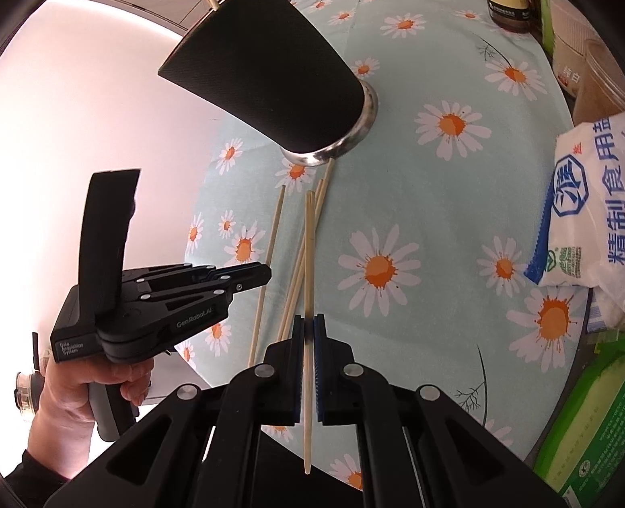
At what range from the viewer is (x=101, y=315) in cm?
9.5

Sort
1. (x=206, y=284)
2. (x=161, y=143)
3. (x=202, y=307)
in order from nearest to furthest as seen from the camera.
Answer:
(x=202, y=307) < (x=206, y=284) < (x=161, y=143)

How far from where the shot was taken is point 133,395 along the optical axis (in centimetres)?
12.4

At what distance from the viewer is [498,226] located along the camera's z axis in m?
0.13

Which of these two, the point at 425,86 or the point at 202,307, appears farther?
the point at 425,86

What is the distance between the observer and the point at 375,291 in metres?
0.18

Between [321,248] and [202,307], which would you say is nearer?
[202,307]

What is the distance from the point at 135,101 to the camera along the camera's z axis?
919 mm

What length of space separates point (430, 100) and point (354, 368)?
21.6 cm

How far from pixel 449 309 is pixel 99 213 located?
0.695 feet

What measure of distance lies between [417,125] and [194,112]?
5.113 ft

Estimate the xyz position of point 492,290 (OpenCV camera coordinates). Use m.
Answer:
(0.117, 0.022, 0.128)

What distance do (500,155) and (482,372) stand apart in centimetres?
15.3

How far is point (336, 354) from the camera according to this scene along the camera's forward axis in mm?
91

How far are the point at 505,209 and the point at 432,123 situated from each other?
92mm

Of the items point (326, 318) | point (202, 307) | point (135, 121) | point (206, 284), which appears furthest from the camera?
point (135, 121)

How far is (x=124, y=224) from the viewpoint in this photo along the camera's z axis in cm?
9.9

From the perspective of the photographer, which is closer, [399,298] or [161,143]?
[399,298]

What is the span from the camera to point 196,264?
33.1 cm

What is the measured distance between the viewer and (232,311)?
10.50 inches

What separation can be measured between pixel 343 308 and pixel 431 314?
0.225ft

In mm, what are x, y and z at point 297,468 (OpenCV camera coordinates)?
(-14, 216, 178)

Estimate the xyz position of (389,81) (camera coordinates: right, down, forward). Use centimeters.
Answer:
(7.8, -17.3, 19.5)
